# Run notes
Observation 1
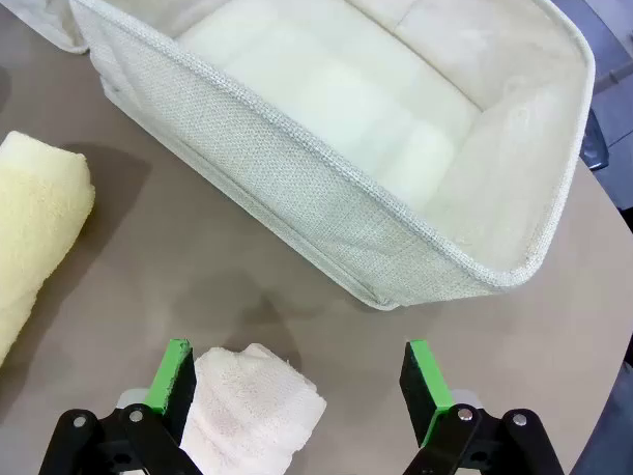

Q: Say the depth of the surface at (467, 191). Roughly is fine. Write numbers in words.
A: twenty-four centimetres
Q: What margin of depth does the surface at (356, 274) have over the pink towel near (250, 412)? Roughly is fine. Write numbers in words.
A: five centimetres
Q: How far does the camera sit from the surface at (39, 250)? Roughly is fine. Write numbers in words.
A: seventeen centimetres
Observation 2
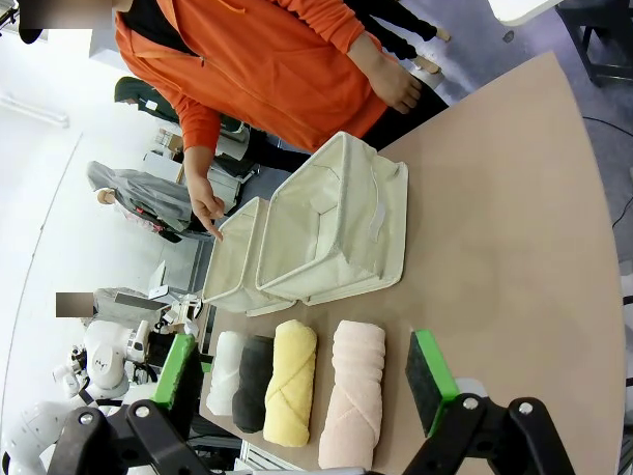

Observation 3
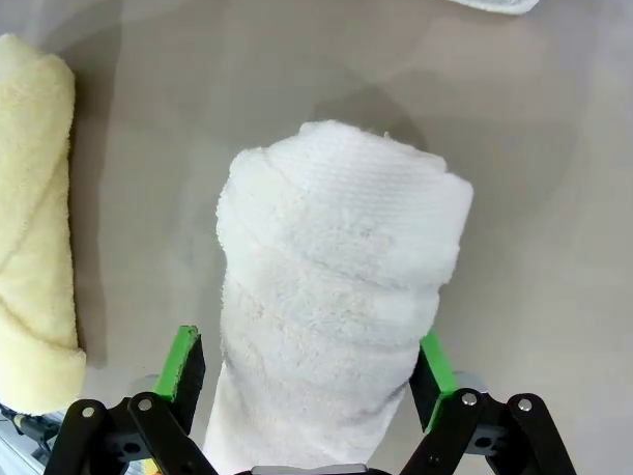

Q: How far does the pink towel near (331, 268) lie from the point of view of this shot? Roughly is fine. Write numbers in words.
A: nine centimetres
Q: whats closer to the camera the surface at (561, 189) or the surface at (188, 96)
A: the surface at (561, 189)
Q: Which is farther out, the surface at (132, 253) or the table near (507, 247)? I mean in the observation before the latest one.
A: the surface at (132, 253)
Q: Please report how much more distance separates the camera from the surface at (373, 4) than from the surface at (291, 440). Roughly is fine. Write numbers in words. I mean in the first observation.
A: nine centimetres
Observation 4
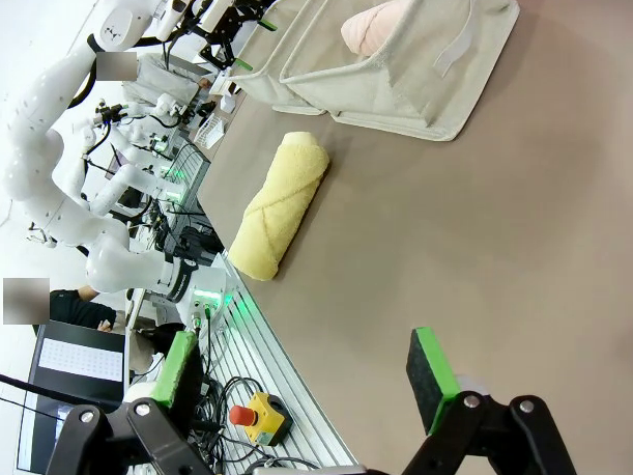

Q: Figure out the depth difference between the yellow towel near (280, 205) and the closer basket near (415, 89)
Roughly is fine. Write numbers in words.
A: nineteen centimetres
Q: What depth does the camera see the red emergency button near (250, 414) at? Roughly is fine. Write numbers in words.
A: sixty-two centimetres
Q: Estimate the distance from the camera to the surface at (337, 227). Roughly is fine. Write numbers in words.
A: forty-nine centimetres
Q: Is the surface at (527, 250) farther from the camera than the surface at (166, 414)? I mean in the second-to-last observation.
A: yep
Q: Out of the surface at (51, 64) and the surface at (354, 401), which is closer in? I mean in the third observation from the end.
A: the surface at (354, 401)
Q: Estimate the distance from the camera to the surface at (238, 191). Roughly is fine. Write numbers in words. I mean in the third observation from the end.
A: four hundred thirty-one centimetres
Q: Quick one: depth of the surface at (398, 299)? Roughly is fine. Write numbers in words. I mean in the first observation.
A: twenty-two centimetres
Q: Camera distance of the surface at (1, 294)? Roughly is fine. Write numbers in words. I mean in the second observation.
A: three hundred fifty-seven centimetres
